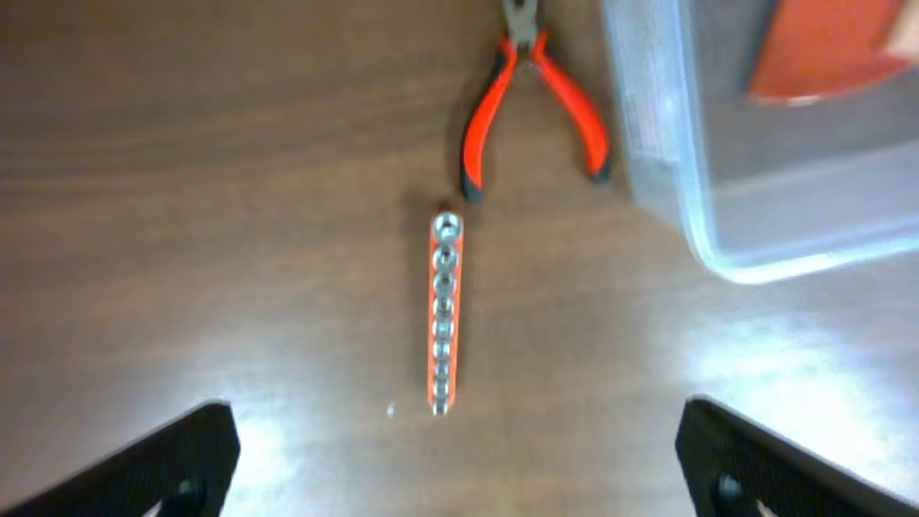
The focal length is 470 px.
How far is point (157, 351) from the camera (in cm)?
28.6
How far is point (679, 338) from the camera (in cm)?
28.4
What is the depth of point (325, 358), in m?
0.287
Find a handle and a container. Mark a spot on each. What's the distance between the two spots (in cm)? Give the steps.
Handle: at (506, 62), depth ≈ 23.6 cm
Container: at (783, 184), depth ≈ 26.0 cm
Offset across the image ≈ 16.8 cm
Depth offset = 26.0 - 23.6 = 2.4 cm
Total distance = sqrt(offset across the image^2 + depth offset^2) = sqrt(16.8^2 + 2.4^2) = 17.0 cm
